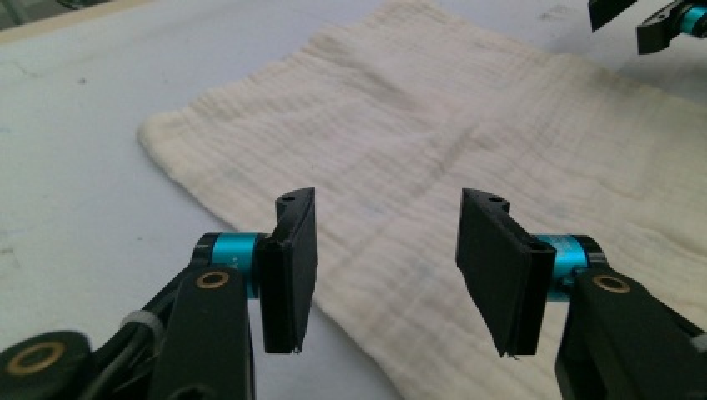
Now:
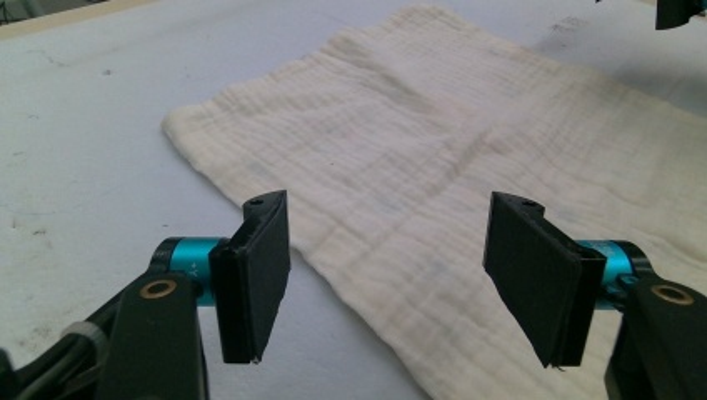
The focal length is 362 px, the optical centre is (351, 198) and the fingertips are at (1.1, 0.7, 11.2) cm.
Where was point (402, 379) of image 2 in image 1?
[386, 392]
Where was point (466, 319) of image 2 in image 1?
[452, 325]
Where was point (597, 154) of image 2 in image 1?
[588, 145]
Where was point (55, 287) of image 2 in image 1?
[22, 308]
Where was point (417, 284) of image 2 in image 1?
[401, 290]
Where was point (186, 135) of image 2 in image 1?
[162, 143]
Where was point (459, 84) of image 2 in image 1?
[444, 78]
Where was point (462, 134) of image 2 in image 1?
[447, 130]
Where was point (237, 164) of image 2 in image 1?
[214, 171]
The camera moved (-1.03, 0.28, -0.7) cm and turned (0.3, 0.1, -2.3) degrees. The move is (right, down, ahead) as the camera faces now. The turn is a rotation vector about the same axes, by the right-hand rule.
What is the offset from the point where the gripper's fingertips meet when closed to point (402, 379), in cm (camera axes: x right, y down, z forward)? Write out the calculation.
In image 1: (386, 392)
Lens distortion: small
Without the rotation = (386, 392) rotated by (-0.3, -0.1, 2.3) degrees = (378, 396)
Shift in x = 378 - 402 = -24 px
Pixels from centre = 378 - 351 = 27 px
Depth = (focal length * move right - pixels from centre * move ahead) / shift = (362 * (-1.03) - 27 * (-0.7)) / (-24) = (-372.86 - (-18.9)) / (-24) = -353.96 / (-24) = 14.7 cm
Right of the camera = (x - centre x) * depth / focal length = (402 - 351) * 14.7 / 362 = 2.1 cm
Down from the camera = (y - centre y) * depth / focal length = (379 - 198) * 14.7 / 362 = 7.3 cm
From the fingertips = (right, down, depth) - fingertips = (2.1, 7.3, 14.7) - (1.1, 0.7, 11.2) = (1.0, 6.6, 3.5) cm
Between the fingers? no
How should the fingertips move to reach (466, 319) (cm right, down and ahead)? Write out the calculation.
In image 1: (452, 325)
Lens distortion: small
Without the rotation = (452, 325) rotated by (-0.3, -0.1, 2.3) degrees = (446, 331)
Shift in x = 446 - 466 = -20 px
Pixels from centre = 446 - 351 = 95 px
Depth = (focal length * move right - pixels from centre * move ahead) / shift = (362 * (-1.03) - 95 * (-0.7)) / (-20) = (-372.86 - (-66.5)) / (-20) = -306.36 / (-20) = 15.3 cm
Right of the camera = (x - centre x) * depth / focal length = (466 - 351) * 15.3 / 362 = 4.9 cm
Down from the camera = (y - centre y) * depth / focal length = (319 - 198) * 15.3 / 362 = 5.1 cm
From the fingertips = (right, down, depth) - fingertips = (4.9, 5.1, 15.3) - (1.1, 0.7, 11.2) = (3.8, 4.4, 4.1) cm
Between the fingers? no
